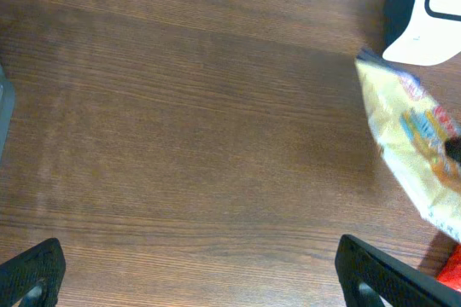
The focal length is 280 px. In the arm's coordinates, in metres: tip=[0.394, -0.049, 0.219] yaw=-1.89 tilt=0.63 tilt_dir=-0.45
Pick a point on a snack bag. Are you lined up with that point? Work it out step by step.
Snack bag: pixel (412, 126)
Spot straight below the gripper: (181, 217)
Offset right in the picture ≈ 0.206 m
Offset up in the picture ≈ 0.087 m
Picture right, in the arm's axes = (cos(yaw), sin(yaw)) = (cos(-1.89), sin(-1.89)) = (-0.314, -0.949)
Picture up, in the arm's axes = (-sin(yaw), cos(yaw)) = (0.949, -0.314)
Move = offset right × picture right + offset up × picture up = 0.206 × (-0.314, -0.949) + 0.087 × (0.949, -0.314) = (0.018, -0.223) m
Goal = tip + move = (0.394, -0.049) + (0.018, -0.223) = (0.412, -0.272) m
Distance to move = √(0.018² + (-0.223)²) = 0.224 m
Lined up (within 0.02 m)? 0.224 ≥ 0.02, so no
